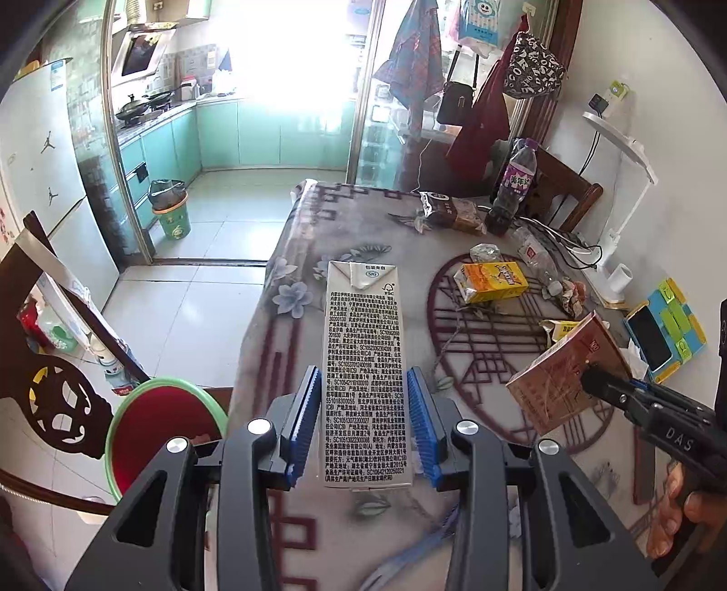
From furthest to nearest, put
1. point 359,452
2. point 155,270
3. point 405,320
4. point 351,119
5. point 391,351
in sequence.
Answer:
1. point 351,119
2. point 155,270
3. point 405,320
4. point 391,351
5. point 359,452

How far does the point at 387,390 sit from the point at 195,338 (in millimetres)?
1288

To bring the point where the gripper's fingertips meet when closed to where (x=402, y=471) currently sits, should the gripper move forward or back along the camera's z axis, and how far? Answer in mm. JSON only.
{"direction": "back", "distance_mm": 33}

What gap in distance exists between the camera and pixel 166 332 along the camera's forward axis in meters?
1.114

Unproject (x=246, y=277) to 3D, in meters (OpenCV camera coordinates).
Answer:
(-0.630, -0.155, 1.406)

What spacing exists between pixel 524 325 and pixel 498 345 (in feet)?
0.275

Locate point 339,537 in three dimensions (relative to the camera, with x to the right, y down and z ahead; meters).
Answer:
(-0.025, 0.228, 0.205)

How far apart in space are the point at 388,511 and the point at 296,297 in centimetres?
30.4

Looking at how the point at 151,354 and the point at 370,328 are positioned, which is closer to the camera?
the point at 370,328

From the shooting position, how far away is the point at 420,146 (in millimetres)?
1008

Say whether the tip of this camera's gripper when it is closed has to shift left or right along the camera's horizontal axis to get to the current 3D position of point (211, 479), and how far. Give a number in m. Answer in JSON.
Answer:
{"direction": "left", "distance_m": 0.045}

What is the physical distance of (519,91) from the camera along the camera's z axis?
635 mm

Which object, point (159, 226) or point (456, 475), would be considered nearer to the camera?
point (456, 475)

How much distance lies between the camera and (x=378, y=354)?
0.126 m

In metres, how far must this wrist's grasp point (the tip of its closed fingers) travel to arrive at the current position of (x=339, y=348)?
0.020

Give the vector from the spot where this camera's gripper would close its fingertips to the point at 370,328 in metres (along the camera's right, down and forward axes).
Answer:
(0.003, -0.024, 0.002)

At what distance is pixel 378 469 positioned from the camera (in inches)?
3.88

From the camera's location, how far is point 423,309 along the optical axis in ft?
1.367

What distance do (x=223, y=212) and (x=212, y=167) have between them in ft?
3.144

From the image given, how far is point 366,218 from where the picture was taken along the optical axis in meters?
0.556

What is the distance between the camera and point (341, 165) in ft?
7.892

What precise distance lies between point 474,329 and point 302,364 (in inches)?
10.13

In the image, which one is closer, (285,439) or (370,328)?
(285,439)

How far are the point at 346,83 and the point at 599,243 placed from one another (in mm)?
2488

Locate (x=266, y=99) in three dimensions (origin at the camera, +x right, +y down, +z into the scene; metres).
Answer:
(-0.837, -1.773, 1.801)

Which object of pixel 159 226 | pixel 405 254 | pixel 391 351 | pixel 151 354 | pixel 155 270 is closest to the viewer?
pixel 391 351

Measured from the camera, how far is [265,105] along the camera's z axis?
1.848 m
